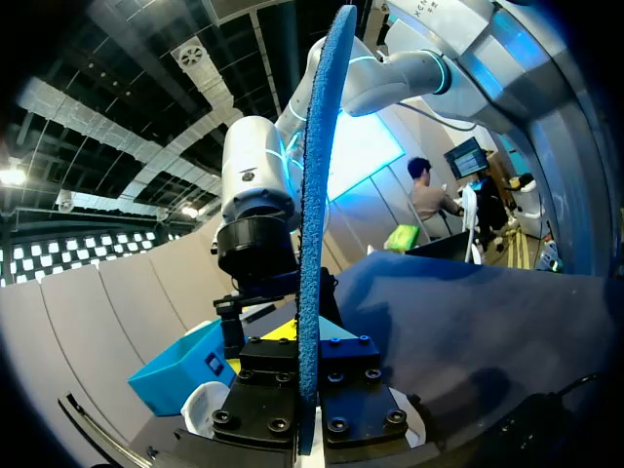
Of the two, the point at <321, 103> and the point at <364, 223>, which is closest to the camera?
the point at <321, 103>
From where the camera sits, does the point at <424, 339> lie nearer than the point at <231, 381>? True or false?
true
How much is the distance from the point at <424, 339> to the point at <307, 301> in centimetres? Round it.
29 cm
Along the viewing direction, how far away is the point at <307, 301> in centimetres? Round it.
7 cm
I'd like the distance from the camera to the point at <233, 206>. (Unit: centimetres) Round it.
22 cm
